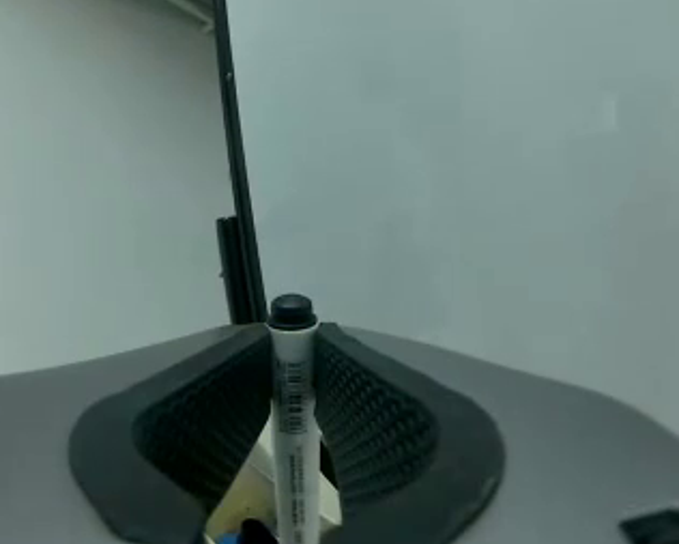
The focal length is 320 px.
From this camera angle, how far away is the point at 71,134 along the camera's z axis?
1022 millimetres

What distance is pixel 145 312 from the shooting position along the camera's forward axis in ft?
4.748

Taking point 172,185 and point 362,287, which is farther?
point 172,185

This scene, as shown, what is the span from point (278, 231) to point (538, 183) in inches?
6.33

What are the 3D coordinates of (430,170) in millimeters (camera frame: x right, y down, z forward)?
(43, -44, 142)

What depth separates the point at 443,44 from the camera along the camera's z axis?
11.7 cm

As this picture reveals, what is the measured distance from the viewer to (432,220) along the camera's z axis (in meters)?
0.149

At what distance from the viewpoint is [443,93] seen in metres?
0.126

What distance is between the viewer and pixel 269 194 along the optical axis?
0.720 ft

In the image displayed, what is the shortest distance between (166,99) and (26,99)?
30.98 inches

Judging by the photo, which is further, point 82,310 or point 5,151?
point 82,310

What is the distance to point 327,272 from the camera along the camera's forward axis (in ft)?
0.659

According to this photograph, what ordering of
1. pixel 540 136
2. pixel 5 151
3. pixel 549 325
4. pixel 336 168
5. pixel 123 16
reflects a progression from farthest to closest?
pixel 123 16 → pixel 5 151 → pixel 336 168 → pixel 549 325 → pixel 540 136

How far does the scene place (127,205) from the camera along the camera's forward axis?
1.325 metres

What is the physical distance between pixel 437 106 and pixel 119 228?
1.571m

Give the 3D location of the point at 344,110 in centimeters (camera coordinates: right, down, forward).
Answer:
(0.5, -8.6, 16.0)

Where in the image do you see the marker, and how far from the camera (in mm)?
(293, 452), 124 mm

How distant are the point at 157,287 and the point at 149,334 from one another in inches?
9.29
